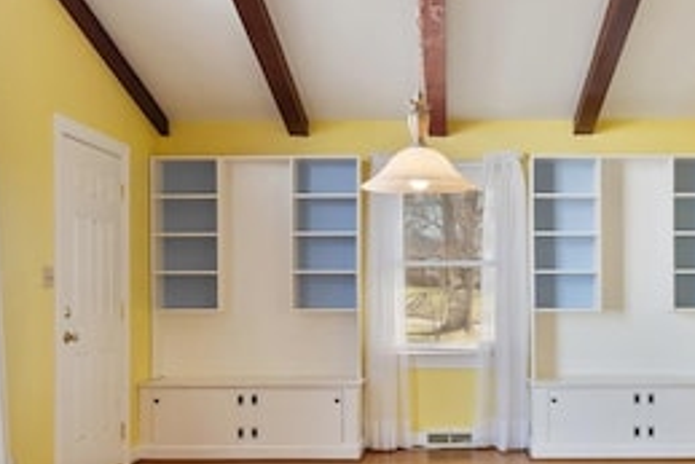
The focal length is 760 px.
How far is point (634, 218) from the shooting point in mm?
5602

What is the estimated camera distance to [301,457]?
18.0ft

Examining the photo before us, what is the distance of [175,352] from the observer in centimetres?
605

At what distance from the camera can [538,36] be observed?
4.81 meters

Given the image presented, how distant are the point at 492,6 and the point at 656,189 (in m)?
2.04

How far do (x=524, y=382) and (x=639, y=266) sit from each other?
1262mm

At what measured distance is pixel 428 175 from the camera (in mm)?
3288

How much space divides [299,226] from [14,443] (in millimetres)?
2490

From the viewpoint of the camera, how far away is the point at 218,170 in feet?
19.7

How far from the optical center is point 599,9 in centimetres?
450

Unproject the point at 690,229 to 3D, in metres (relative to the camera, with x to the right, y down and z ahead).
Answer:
(2.64, -0.02, 5.50)

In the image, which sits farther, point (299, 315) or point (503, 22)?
point (299, 315)

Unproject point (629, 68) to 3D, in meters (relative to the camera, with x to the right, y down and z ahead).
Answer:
(1.94, -1.12, 5.05)

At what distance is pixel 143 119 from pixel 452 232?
2.42 meters

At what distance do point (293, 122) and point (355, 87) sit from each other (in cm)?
57

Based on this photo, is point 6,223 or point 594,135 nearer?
point 6,223

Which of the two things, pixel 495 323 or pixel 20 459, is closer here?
pixel 20 459

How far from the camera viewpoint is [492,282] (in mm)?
5651

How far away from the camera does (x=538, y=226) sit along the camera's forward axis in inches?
223

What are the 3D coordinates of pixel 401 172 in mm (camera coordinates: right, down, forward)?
(252, -249, 3308)

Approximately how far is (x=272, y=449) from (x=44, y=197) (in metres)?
2.29
